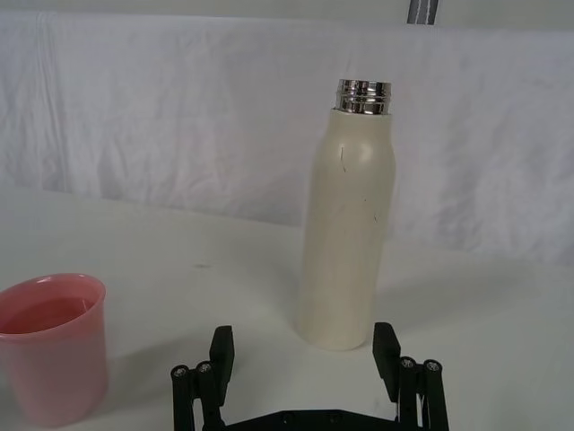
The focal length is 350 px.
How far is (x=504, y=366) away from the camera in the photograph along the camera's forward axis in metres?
0.31

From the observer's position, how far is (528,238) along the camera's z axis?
1.908ft

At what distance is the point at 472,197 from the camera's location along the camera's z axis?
571mm

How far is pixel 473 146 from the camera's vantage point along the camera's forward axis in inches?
21.26

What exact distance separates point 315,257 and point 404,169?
0.34m

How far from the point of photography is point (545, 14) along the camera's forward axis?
2.020ft

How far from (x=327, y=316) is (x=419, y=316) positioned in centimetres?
12.8

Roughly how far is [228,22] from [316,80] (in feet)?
0.55

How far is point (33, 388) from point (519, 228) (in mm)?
655

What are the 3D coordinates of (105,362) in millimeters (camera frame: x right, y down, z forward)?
(-134, 103, 255)

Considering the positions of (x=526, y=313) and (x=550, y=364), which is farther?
(x=526, y=313)

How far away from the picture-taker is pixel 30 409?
0.23m

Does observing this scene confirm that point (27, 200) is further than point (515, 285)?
Yes

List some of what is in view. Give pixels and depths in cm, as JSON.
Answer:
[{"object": "bottle", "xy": [349, 229], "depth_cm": 27.1}]

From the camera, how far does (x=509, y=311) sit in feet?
1.30

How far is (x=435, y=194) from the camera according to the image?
577 millimetres

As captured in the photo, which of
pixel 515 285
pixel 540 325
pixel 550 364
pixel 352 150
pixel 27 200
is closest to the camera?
pixel 352 150

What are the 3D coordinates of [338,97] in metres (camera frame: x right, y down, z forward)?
(0.036, -0.092, 0.261)
